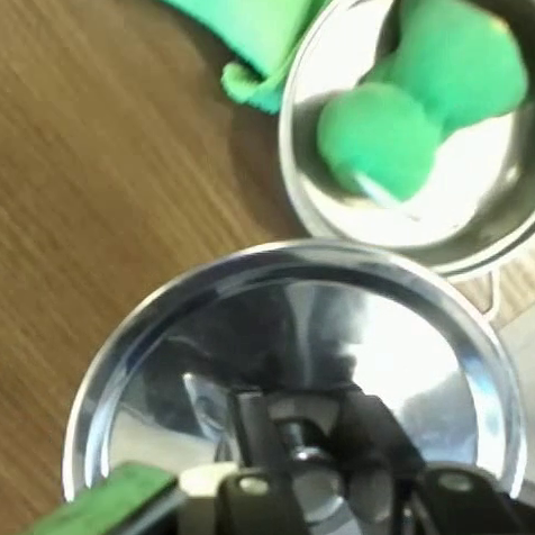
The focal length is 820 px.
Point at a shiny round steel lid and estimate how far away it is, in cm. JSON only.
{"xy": [305, 315], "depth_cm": 17.3}
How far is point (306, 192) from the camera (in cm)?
26.9
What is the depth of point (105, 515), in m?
0.117
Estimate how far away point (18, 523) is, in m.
0.315
